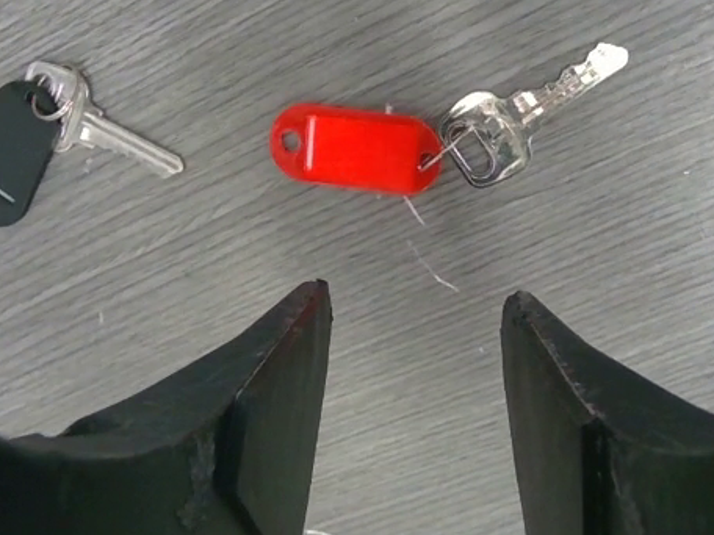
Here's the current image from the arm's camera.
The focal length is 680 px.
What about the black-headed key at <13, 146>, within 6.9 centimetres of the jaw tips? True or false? false
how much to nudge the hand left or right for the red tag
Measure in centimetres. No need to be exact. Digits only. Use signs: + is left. +2
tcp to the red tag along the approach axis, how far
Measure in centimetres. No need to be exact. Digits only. 5
